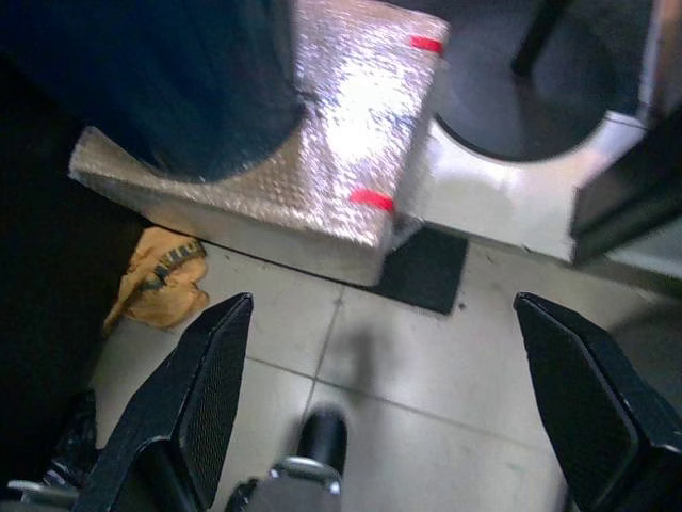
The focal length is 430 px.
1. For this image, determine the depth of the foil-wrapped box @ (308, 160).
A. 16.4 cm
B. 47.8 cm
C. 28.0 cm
B
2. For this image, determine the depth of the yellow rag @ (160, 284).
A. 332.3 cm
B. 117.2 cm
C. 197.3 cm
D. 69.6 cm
D
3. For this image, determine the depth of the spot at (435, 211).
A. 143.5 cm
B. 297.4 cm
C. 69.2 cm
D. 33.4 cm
C
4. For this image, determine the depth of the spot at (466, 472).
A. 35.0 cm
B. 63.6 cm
B
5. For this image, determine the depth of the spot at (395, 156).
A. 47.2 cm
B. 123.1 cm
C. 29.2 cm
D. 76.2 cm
A
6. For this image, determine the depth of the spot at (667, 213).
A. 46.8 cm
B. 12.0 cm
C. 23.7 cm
A
